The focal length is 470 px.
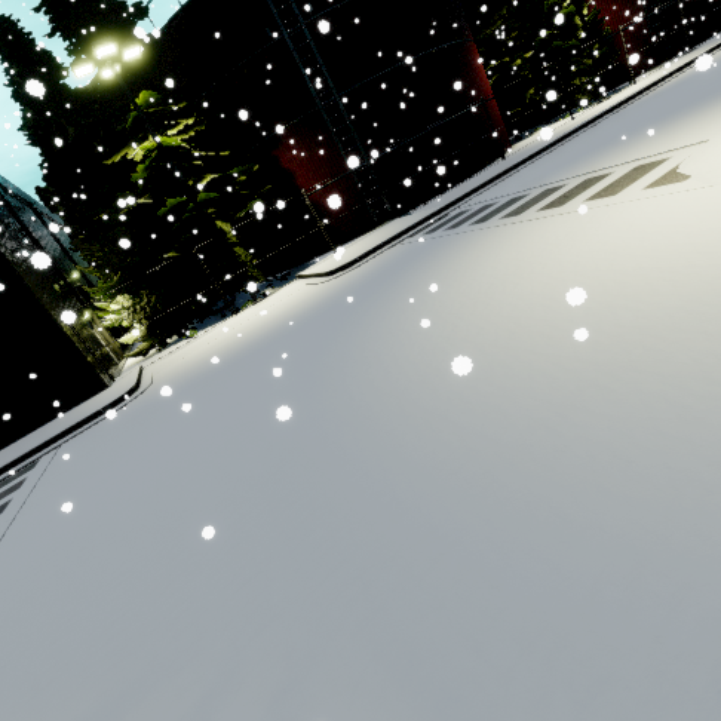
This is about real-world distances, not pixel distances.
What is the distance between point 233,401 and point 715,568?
8.22m

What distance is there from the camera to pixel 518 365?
504cm

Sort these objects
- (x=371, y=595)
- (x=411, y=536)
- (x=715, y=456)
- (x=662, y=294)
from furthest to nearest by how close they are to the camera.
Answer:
1. (x=662, y=294)
2. (x=411, y=536)
3. (x=371, y=595)
4. (x=715, y=456)

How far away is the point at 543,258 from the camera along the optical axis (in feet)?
25.4

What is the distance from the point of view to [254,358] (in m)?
11.8

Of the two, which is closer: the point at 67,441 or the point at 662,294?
the point at 662,294

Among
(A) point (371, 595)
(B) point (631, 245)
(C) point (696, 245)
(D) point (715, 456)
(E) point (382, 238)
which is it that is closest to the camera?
(D) point (715, 456)

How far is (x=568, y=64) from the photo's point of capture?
26.9 metres

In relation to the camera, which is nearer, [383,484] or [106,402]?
[383,484]

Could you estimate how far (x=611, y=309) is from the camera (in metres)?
5.09

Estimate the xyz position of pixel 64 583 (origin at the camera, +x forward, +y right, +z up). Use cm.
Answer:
(588, -352, -268)

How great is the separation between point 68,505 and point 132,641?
2344 millimetres

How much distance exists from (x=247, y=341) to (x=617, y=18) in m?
32.1

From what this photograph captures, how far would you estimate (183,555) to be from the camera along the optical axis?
5064mm

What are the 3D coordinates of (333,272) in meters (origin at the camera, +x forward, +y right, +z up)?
(17.25, -0.94, 3.17)

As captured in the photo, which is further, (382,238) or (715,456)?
(382,238)

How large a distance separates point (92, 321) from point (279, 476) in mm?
23886

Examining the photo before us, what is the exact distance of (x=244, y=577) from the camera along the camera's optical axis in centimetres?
417

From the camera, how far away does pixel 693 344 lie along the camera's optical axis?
12.7 ft

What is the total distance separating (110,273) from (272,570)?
68.7 ft

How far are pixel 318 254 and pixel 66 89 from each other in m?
14.5

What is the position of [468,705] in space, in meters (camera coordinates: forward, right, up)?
(2.31, 0.54, -1.72)

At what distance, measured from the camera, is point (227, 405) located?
364 inches
